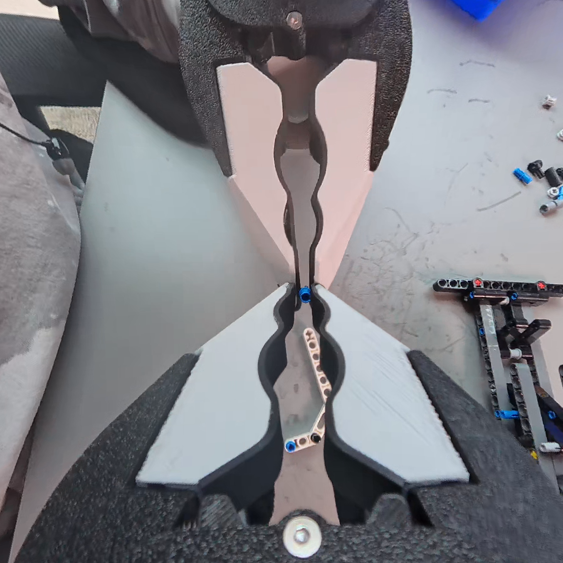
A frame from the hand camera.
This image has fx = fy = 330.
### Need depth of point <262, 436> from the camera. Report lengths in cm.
6.9

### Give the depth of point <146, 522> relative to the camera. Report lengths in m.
0.054

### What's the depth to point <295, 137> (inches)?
8.3

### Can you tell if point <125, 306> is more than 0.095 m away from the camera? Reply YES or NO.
YES

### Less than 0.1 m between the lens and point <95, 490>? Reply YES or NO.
YES

